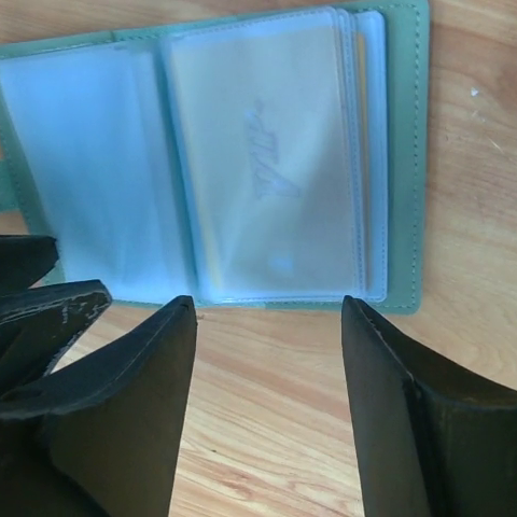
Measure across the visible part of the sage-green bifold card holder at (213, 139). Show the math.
Actual size ≈ 15.8 cm
Opposite edges: (1, 145), (424, 157)
Size in the image = sqrt((424 - 1)^2 + (157 - 145)^2) = 423 px
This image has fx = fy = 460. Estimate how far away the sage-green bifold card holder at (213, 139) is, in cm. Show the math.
Distance = focal length * actual size / size in the image = 460 * 15.8 / 423 = 17.2 cm
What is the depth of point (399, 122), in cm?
15.1
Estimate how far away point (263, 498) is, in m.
0.223
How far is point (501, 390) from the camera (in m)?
0.078
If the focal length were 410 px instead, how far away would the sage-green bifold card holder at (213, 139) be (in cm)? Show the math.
Distance = focal length * actual size / size in the image = 410 * 15.8 / 423 = 15.3 cm
